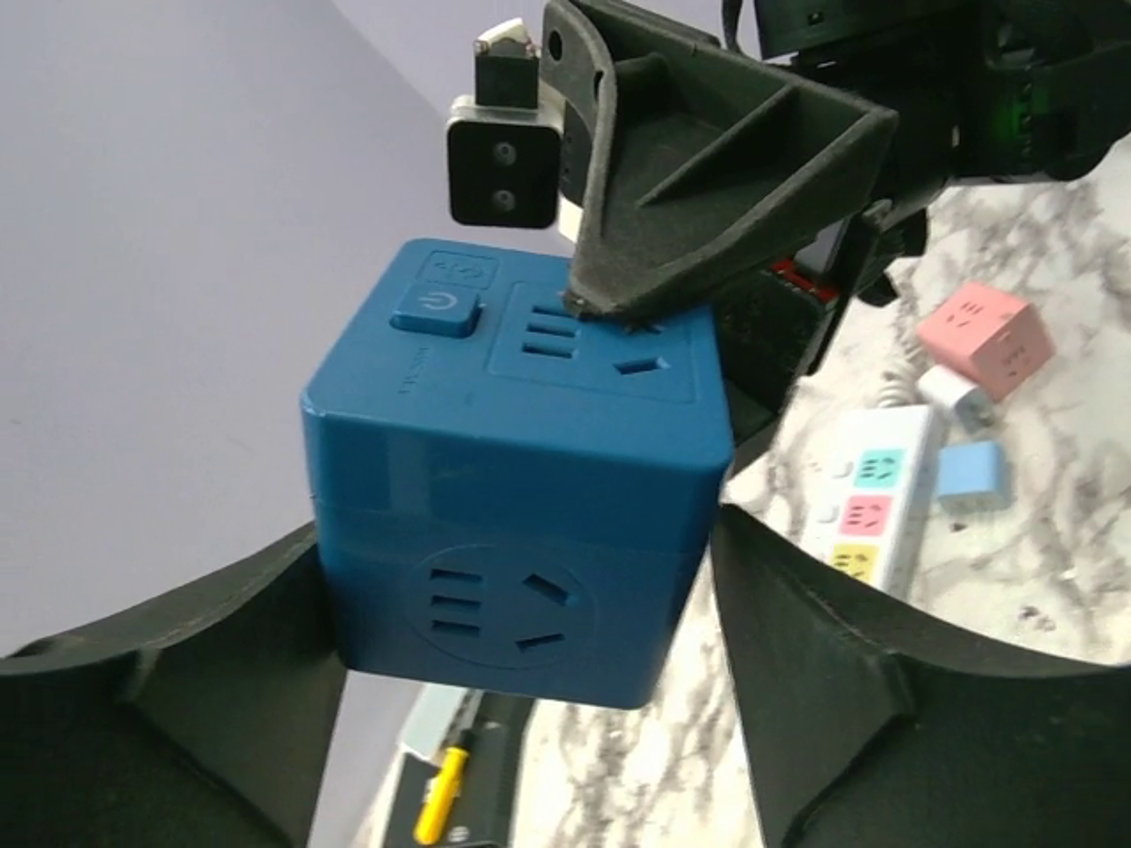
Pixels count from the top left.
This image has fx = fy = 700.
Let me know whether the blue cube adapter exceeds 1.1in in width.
yes
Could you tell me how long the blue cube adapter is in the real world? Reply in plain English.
around 3.2in
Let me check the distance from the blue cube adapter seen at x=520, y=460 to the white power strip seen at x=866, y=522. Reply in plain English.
Approximately 19.0in.
